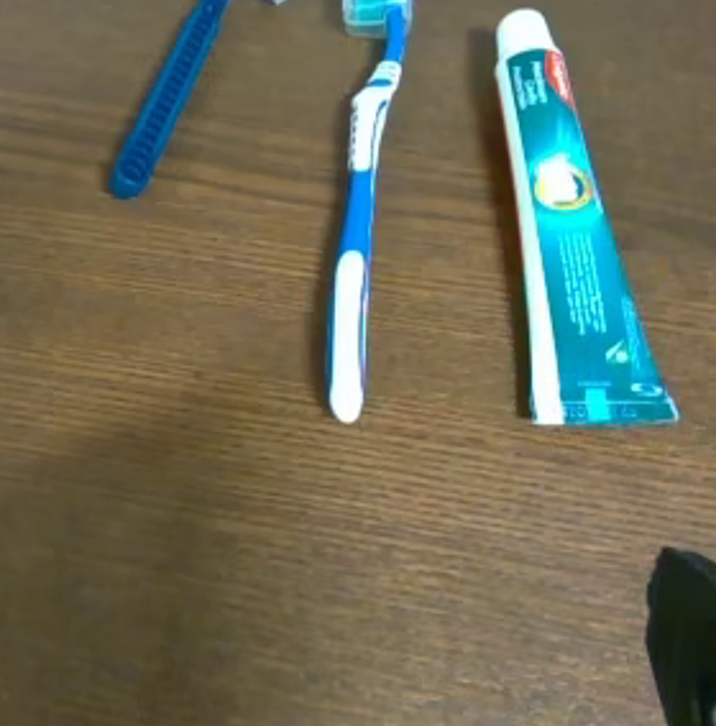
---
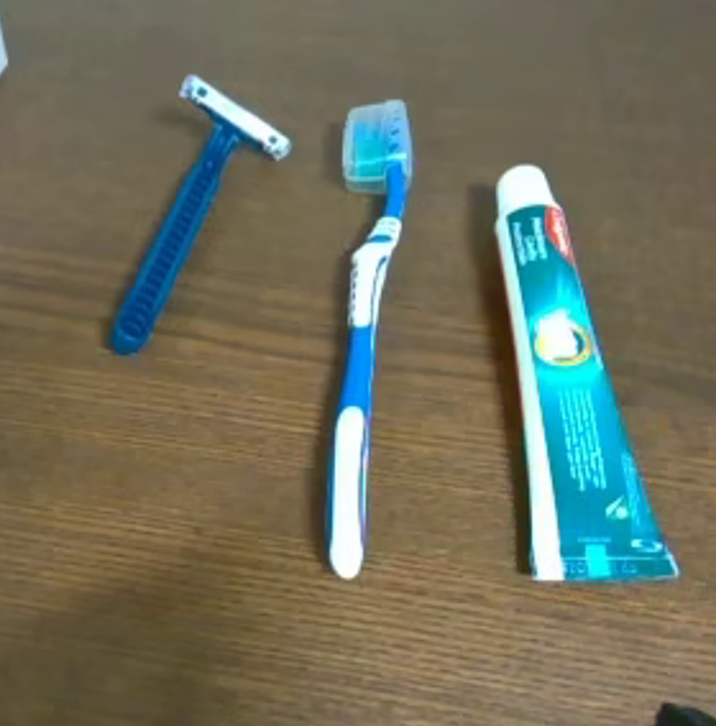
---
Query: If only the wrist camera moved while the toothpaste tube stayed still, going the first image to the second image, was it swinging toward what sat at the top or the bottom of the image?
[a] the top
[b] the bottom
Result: [a] the top
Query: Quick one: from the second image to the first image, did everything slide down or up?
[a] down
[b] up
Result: [b] up
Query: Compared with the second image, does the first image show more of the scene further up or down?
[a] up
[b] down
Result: [b] down
